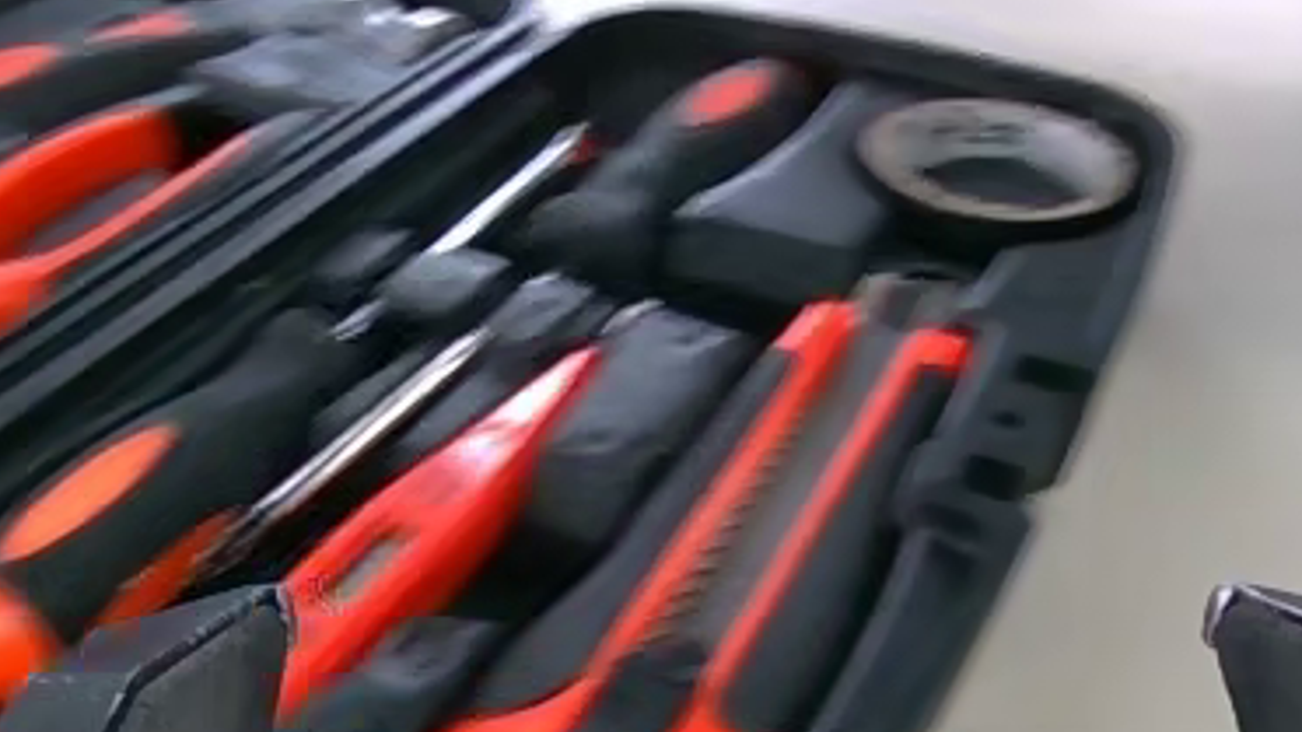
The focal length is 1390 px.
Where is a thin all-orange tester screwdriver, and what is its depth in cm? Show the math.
Position in the image: (442, 509)
Edges: (400, 473), (474, 571)
Span in the image = sqrt((474 - 400)^2 + (571 - 473)^2) = 123 px
Actual span: about 1.8 cm
Depth = focal length * actual span / span in the image = 1390 * 1.8 / 123 = 20.3 cm
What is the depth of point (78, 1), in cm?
32.2
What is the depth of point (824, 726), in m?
0.162
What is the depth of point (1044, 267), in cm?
23.2
